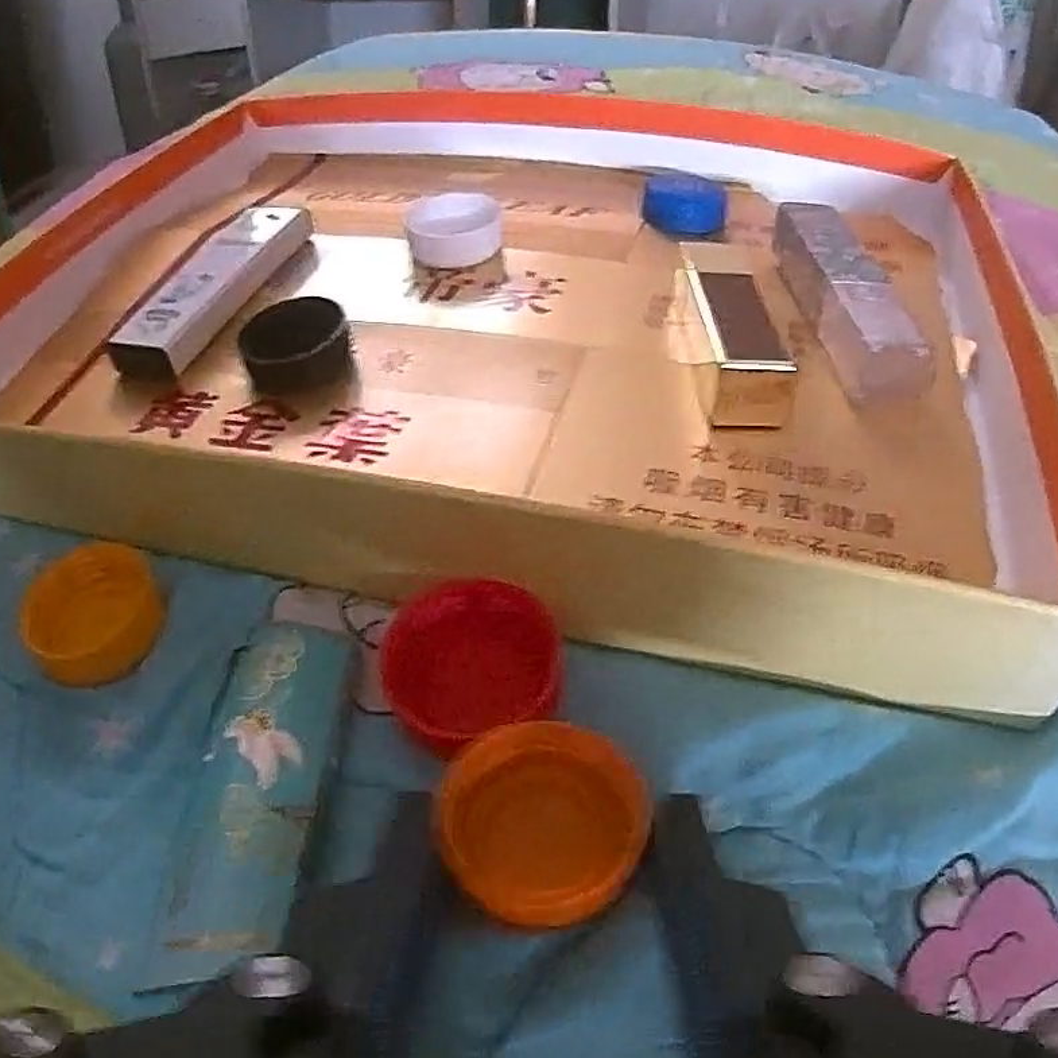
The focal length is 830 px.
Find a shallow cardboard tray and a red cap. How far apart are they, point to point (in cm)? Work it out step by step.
Shallow cardboard tray: at (489, 542), depth ≈ 13.6 cm
Red cap: at (471, 662), depth ≈ 14.0 cm
Gap in the image plane ≈ 2.0 cm
Depth gap = 14.0 - 13.6 = 0.4 cm
Distance = √(gap in the image plane² + depth gap²) = √(2.0² + 0.4²) = 2.0 cm
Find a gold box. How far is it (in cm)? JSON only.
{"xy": [737, 345], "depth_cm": 17.8}
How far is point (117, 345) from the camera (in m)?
0.202
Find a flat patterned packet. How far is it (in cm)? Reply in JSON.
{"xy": [252, 783], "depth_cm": 12.1}
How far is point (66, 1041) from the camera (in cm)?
6.2
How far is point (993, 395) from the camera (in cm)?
18.9
